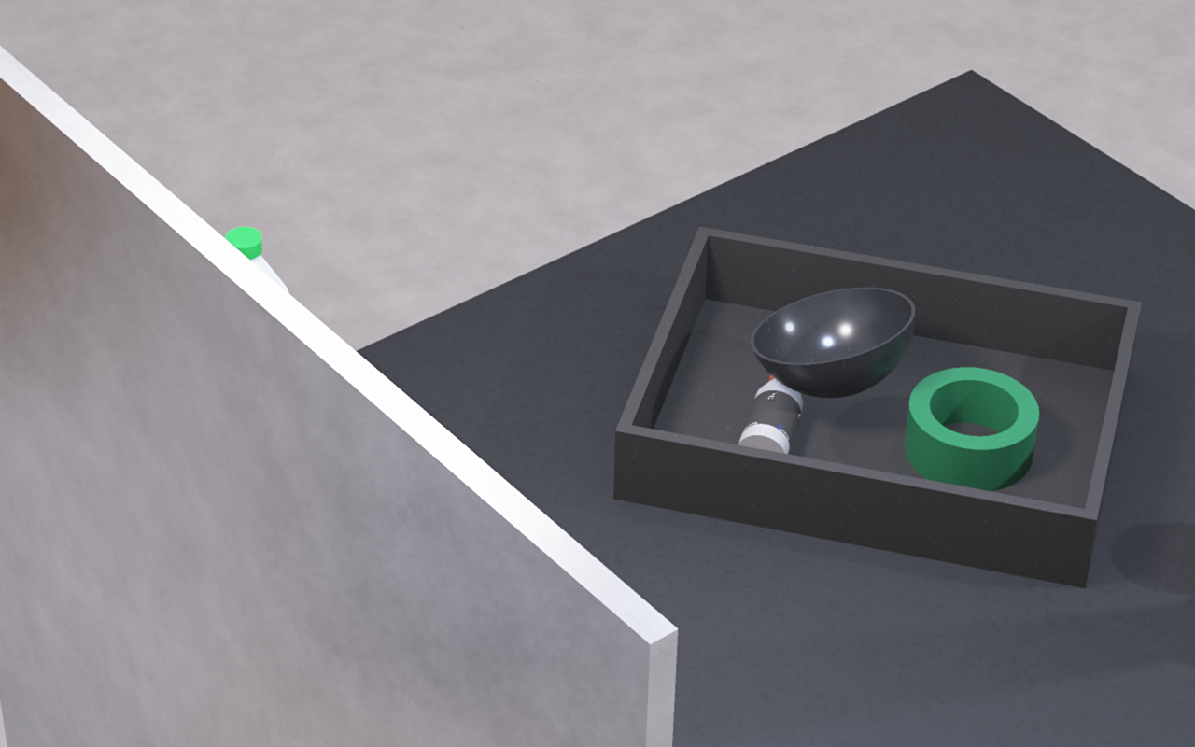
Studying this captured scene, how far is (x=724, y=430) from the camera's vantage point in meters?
2.610

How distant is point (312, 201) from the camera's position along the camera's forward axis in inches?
171.98

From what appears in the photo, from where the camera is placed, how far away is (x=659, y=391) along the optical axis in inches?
102.63

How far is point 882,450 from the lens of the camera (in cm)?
259.4

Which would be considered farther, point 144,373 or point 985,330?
point 985,330

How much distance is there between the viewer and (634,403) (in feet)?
8.279

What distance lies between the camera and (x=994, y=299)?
2.672 meters

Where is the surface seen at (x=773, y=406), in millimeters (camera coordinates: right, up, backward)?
(150, -28, -2571)

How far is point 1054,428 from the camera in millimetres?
2622

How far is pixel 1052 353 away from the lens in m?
2.692

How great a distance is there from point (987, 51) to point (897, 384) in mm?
2141

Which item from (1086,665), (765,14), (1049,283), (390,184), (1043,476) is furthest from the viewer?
(765,14)

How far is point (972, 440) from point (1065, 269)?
33.8 centimetres

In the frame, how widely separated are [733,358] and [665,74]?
2008 mm

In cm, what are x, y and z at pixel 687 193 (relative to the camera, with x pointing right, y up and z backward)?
(13.2, 26.3, -440.1)

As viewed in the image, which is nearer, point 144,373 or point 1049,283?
point 144,373

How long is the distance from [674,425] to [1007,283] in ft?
1.067
